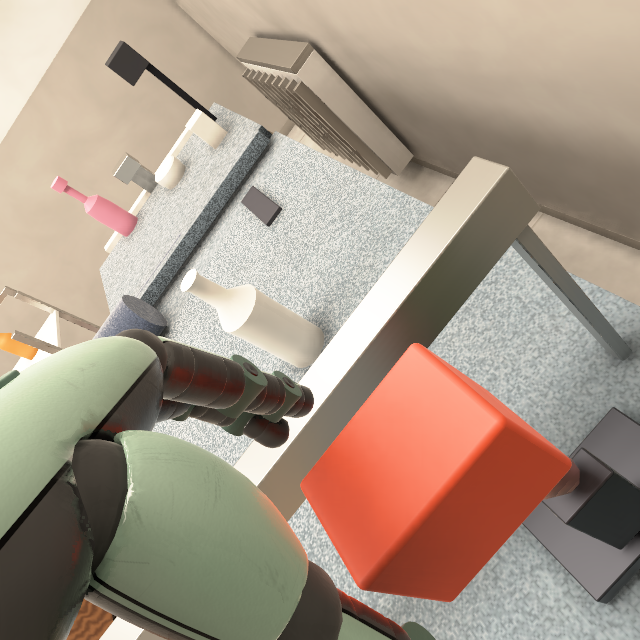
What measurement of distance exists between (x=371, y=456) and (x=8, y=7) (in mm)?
3105

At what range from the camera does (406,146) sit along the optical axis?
2.119 m

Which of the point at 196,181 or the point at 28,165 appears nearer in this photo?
the point at 196,181

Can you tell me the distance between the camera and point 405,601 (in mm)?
572

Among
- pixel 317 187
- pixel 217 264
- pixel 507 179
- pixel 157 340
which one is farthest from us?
pixel 217 264

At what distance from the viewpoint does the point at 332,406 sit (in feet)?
1.218

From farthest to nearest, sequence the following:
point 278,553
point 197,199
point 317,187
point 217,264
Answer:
point 197,199
point 217,264
point 317,187
point 278,553

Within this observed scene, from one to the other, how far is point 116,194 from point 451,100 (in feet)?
7.271

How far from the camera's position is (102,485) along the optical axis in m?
0.071

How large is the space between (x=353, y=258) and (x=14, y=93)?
252.0 centimetres

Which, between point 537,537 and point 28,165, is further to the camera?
point 28,165

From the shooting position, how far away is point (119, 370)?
94mm

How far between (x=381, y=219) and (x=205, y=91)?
2.467m

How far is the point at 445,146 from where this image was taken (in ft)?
5.817

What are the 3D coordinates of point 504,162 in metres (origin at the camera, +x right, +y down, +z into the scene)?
(0.536, -0.457, 1.529)

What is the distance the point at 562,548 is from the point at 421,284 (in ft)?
0.963

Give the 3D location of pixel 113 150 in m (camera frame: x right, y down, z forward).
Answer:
(-1.136, -0.932, 2.896)

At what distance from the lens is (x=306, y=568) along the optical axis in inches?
3.35

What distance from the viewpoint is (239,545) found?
0.248ft

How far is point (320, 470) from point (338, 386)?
0.751 feet

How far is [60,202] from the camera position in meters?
2.901

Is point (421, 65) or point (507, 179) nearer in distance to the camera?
point (507, 179)

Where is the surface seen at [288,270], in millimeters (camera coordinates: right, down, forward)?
(-61, -96, 1021)
